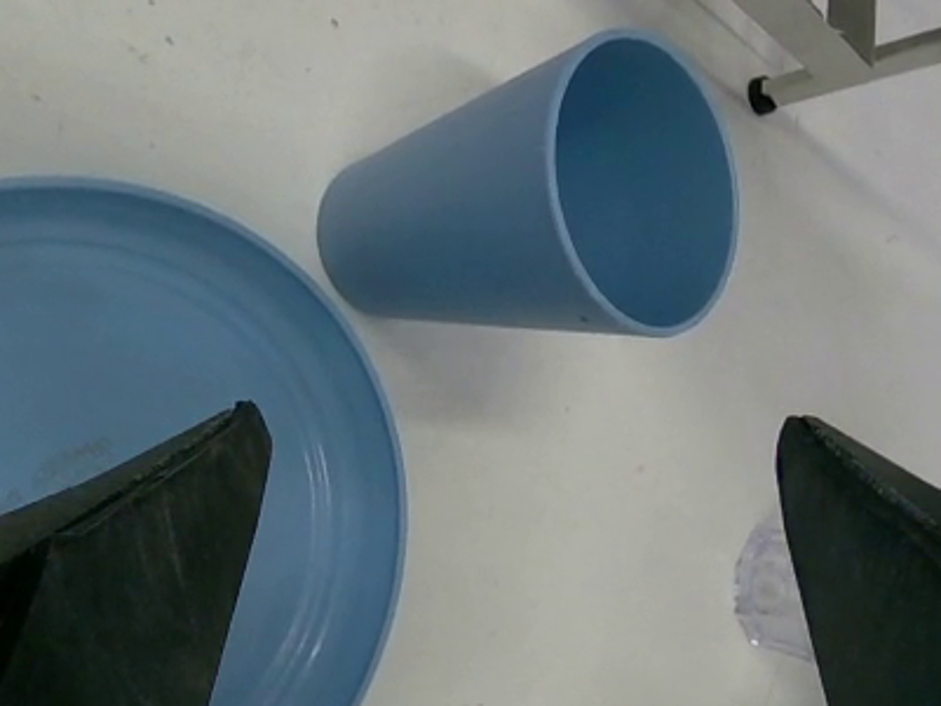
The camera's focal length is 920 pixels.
If you stood in front of the camera looking at it, would the blue plate at (12, 336) be on your right? Yes
The blue plate at (12, 336) would end up on which side, left or right, if the picture were turned through 180°? Right
